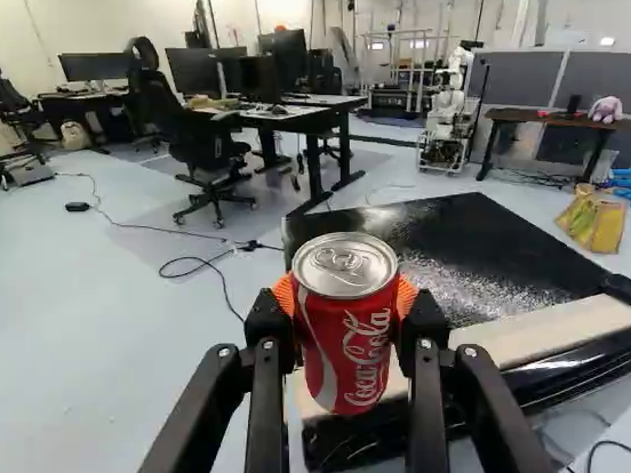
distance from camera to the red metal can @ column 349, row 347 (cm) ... 13.4
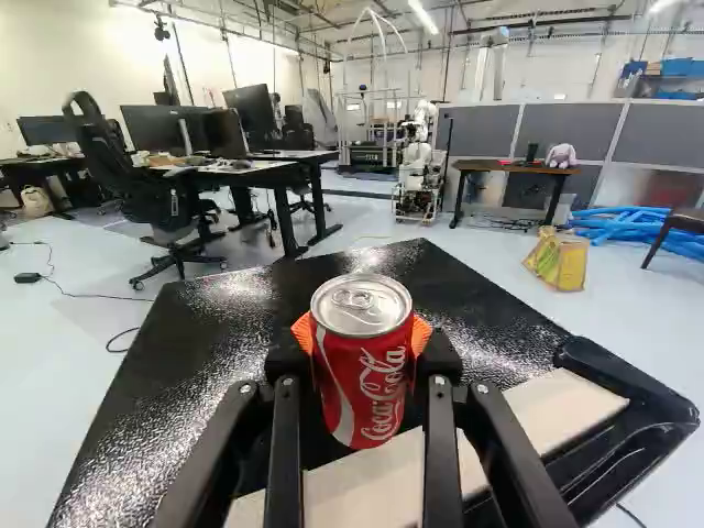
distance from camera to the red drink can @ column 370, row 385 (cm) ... 13.4
